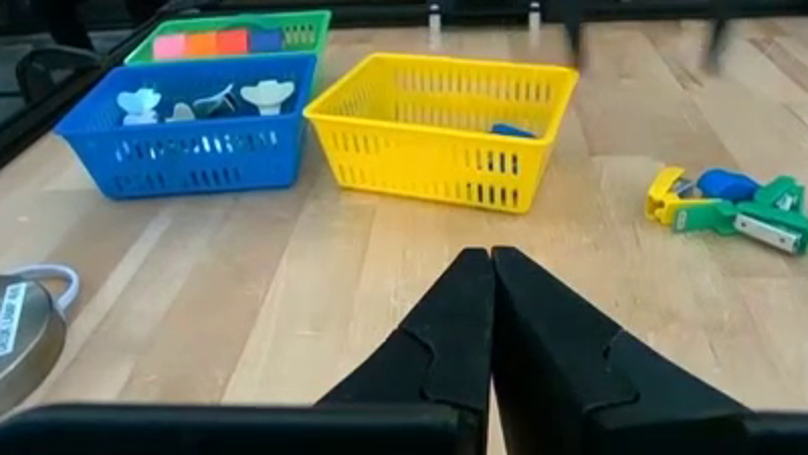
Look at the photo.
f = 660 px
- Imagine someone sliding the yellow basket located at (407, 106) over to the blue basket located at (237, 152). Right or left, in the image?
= left
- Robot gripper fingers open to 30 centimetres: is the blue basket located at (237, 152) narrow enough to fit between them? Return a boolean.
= true
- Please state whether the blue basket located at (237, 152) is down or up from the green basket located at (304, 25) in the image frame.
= down
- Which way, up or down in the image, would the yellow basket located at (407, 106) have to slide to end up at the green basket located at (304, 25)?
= up
